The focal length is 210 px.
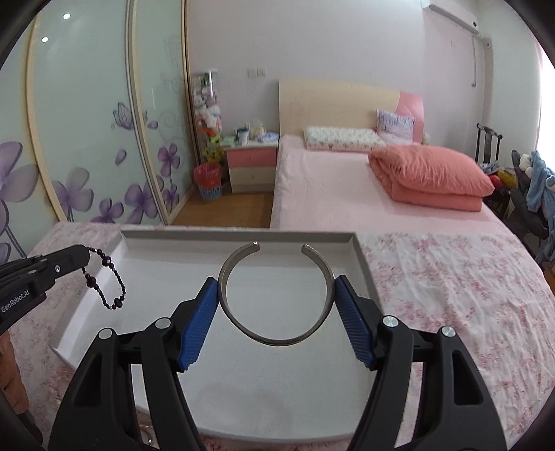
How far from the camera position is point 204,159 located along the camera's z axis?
2.015m

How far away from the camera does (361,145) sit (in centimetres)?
145.3

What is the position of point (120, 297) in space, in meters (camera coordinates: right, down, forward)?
(-0.190, 0.087, 0.197)

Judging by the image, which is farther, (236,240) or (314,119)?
(314,119)

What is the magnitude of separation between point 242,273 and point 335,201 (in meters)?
0.793

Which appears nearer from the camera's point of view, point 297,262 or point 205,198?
point 297,262

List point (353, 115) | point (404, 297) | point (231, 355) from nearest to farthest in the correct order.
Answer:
point (231, 355) → point (404, 297) → point (353, 115)

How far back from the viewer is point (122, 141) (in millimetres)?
979

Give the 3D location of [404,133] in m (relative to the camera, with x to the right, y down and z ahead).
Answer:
(1.186, -0.850, 1.599)

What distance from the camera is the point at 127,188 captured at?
109.0cm

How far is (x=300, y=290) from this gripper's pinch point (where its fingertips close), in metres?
0.090

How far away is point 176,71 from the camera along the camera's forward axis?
1385 mm

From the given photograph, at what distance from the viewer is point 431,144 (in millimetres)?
1809

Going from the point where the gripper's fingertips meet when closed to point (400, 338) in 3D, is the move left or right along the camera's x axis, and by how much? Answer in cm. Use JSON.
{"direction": "right", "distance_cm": 4.2}

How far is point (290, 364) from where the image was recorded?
149 millimetres

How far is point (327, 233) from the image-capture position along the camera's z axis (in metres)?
0.241

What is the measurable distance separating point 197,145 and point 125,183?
1.085 meters

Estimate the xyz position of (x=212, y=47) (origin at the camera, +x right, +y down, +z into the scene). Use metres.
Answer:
(-0.612, -1.671, 1.424)

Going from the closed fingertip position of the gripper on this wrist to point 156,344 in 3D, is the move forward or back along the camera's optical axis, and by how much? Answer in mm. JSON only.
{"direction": "back", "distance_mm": 73}

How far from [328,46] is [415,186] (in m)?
1.559

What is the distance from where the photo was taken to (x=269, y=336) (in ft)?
0.560

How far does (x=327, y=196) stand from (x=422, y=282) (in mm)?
796

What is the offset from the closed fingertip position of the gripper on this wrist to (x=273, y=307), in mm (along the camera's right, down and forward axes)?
(-5, 43, 66)

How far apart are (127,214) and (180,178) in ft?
2.412

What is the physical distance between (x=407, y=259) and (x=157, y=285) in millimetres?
311

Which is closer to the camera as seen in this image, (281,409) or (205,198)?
(281,409)

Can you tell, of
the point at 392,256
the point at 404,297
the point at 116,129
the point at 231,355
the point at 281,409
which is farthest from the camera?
the point at 116,129
